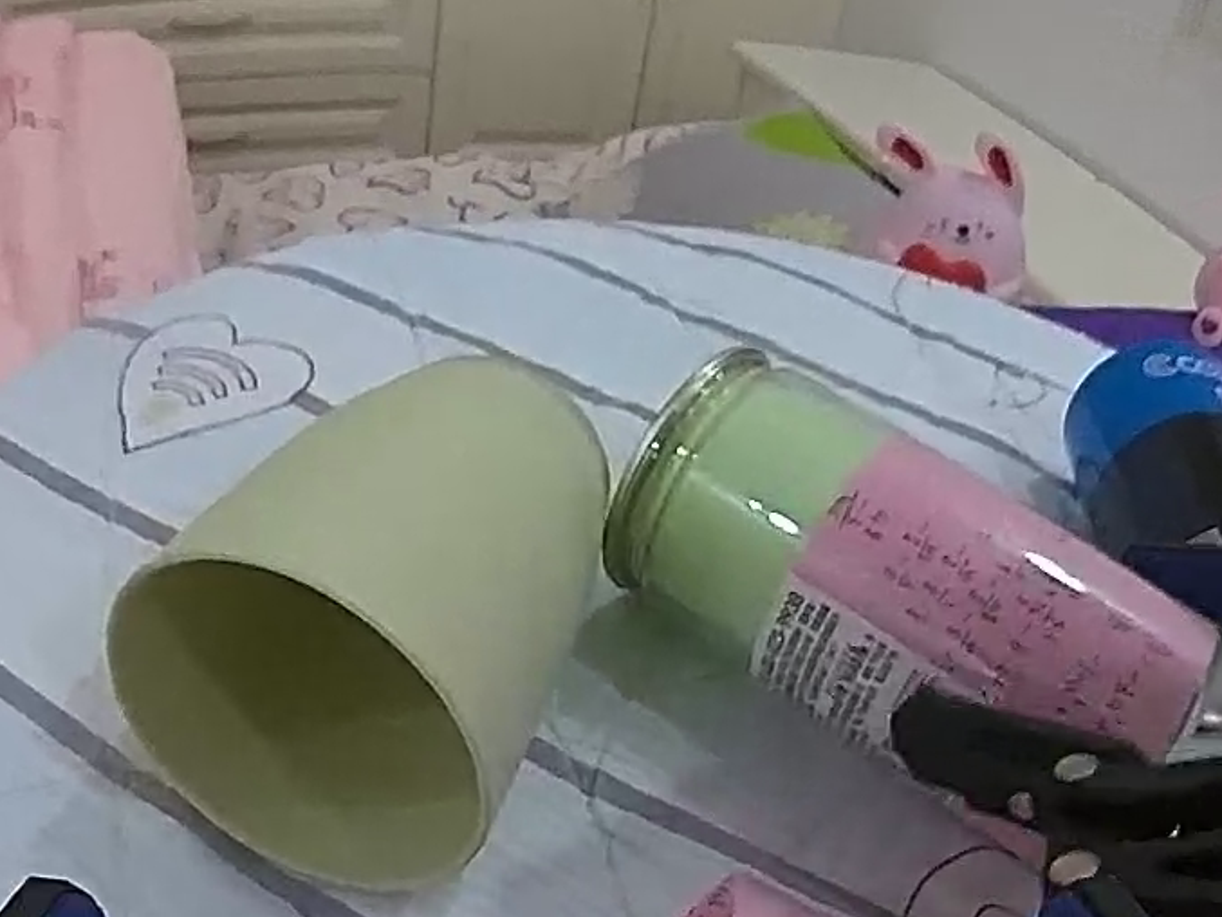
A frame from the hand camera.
Would the robot find the light green cup too wide for its fingers, which open to 10 cm? (Y/N)
N
right or left: to end up in the horizontal centre of the frame, which way does the light green cup move?
right
